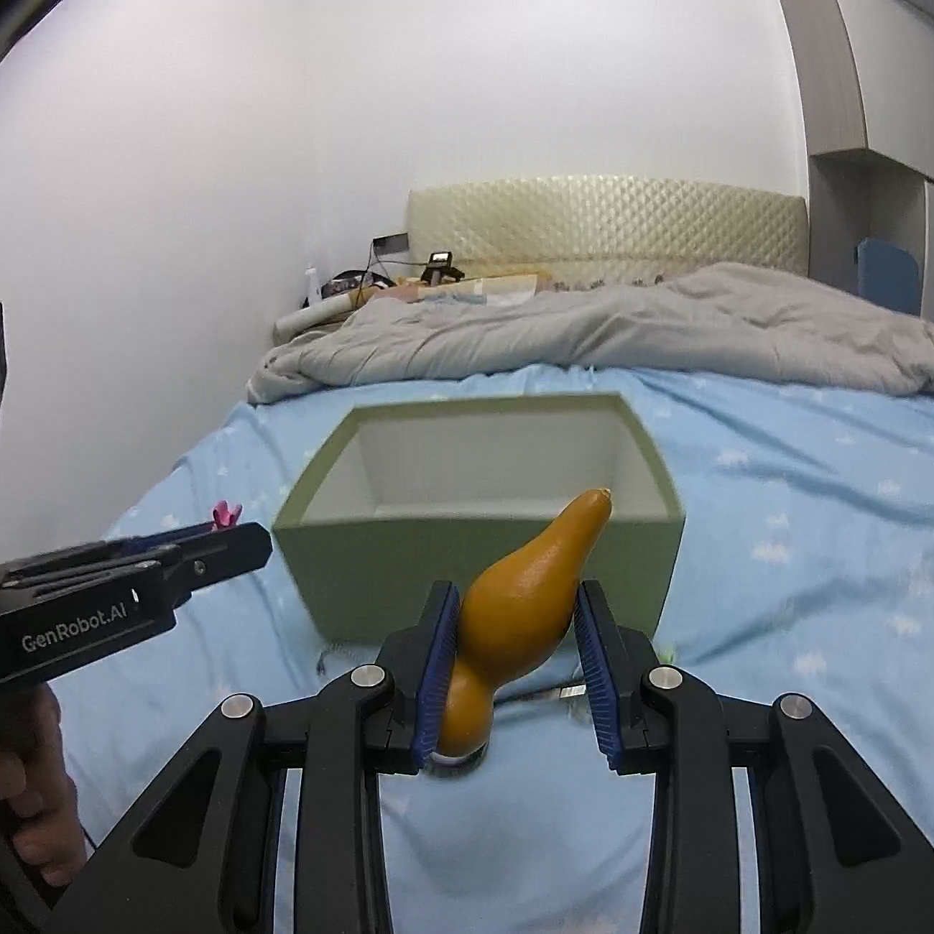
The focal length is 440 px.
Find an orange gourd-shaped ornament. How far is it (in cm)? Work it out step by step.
Position in the image: (516, 596)
Edge pixels: (468, 588), (555, 649)
Size in pixels = sqrt((555 - 468)**2 + (649 - 588)**2) = 106 px
Real size ~ 2.6 cm
Depth = focal length * real size / size in pixels = 440 * 2.6 / 106 = 10.8 cm
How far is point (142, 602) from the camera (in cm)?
7.6
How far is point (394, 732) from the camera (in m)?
0.06
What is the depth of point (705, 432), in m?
0.52
